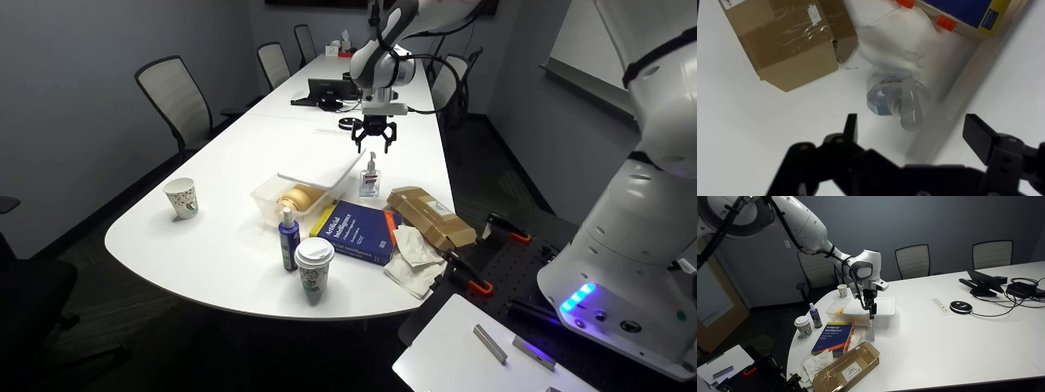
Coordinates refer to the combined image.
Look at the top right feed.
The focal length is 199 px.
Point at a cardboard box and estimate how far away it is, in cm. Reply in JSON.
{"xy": [797, 52], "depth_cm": 26.0}
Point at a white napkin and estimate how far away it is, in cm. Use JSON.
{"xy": [898, 37], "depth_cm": 31.5}
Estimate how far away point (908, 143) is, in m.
0.355
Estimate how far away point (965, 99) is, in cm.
24.0
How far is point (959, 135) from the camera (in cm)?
23.8
